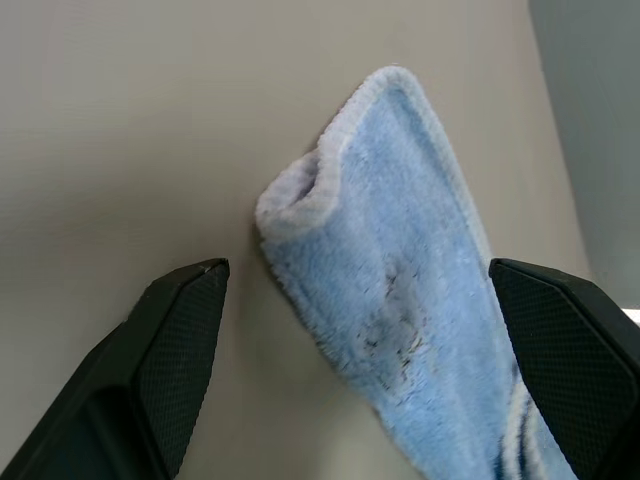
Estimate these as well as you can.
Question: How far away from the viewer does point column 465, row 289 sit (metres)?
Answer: about 0.180 metres

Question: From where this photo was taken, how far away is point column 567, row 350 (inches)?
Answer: about 2.8 inches

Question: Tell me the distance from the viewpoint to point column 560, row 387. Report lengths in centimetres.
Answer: about 7.3 centimetres

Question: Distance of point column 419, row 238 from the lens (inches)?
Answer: about 6.2 inches

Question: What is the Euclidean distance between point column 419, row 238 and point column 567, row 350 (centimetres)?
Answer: about 9.0 centimetres

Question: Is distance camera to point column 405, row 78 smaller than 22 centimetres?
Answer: yes

